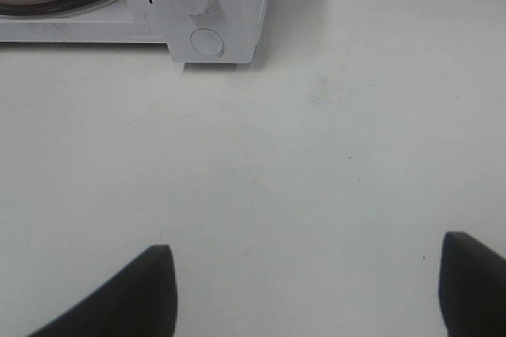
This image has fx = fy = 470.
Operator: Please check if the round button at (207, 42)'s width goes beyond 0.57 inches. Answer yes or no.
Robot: Yes
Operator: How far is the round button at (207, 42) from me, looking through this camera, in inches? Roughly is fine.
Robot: Roughly 20 inches
